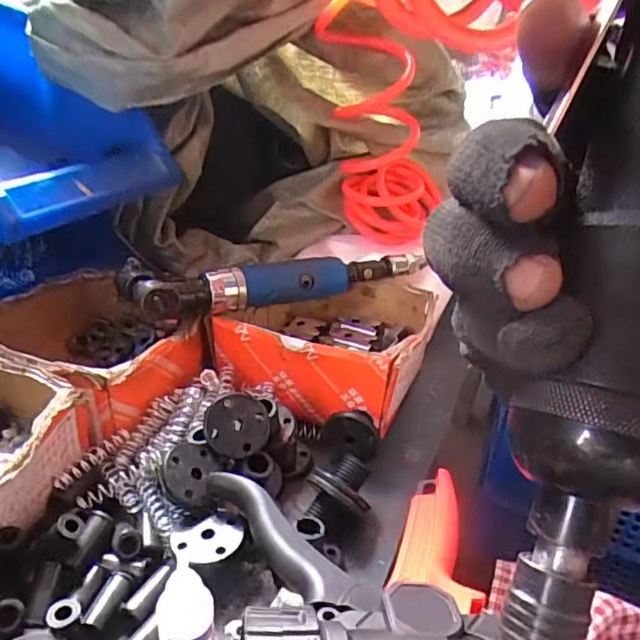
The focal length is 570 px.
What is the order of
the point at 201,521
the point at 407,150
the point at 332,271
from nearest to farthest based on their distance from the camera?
the point at 201,521, the point at 332,271, the point at 407,150

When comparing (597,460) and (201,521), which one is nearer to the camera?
(597,460)

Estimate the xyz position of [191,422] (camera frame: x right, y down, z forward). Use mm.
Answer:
(-89, 71, 392)

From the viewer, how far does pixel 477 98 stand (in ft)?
2.129

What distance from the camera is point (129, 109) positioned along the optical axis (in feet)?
1.676

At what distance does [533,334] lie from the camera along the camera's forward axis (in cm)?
11.7

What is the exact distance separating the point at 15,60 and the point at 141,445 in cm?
45.8

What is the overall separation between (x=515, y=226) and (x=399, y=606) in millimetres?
180

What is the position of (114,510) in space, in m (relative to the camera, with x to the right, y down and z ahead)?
(-0.128, 0.119, 0.348)

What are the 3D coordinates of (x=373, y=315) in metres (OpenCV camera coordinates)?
(0.050, -0.004, 0.538)

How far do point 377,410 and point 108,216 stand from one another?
340 mm

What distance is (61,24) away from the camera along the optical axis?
483 mm

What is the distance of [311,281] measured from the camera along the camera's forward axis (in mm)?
475

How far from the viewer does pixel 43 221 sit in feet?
1.450

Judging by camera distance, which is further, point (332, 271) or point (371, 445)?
point (332, 271)

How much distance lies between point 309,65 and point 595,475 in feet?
1.862

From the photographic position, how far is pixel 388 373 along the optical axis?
40.7cm

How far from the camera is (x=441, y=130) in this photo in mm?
622

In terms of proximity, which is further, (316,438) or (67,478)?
(316,438)

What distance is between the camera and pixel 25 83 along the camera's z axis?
1.930ft

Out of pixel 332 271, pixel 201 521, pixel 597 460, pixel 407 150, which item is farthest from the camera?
pixel 407 150

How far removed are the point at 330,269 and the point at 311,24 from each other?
0.238 metres

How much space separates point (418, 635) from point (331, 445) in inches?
8.37
